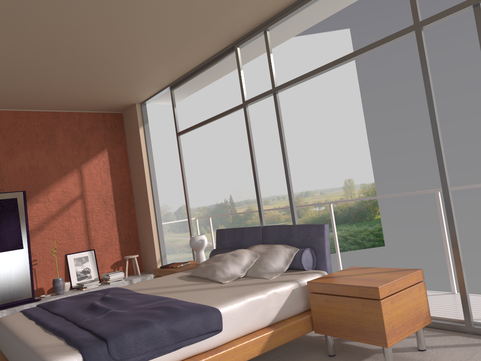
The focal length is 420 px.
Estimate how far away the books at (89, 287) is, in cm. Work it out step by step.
Endpoints: (75, 288), (98, 286)
Physical size ≈ 34.8 cm
Apparent size = sqrt((98 - 75)^2 + (288 - 286)^2) = 23 px
Depth = focal length * physical size / apparent size = 420 * 34.8 / 23 = 635.5 cm
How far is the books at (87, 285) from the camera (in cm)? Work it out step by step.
Endpoints: (77, 287), (99, 282)
Physical size ≈ 35.8 cm
Apparent size = sqrt((99 - 77)^2 + (287 - 282)^2) = 23 px
Depth = focal length * physical size / apparent size = 420 * 35.8 / 23 = 653.7 cm
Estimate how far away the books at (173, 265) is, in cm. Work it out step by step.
Endpoints: (160, 266), (189, 263)
Physical size ≈ 36.5 cm
Apparent size = sqrt((189 - 160)^2 + (266 - 263)^2) = 29 px
Depth = focal length * physical size / apparent size = 420 * 36.5 / 29 = 528.6 cm
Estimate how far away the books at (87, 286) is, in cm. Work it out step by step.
Endpoints: (75, 287), (100, 284)
Physical size ≈ 39.2 cm
Apparent size = sqrt((100 - 75)^2 + (287 - 284)^2) = 25 px
Depth = focal length * physical size / apparent size = 420 * 39.2 / 25 = 658.6 cm
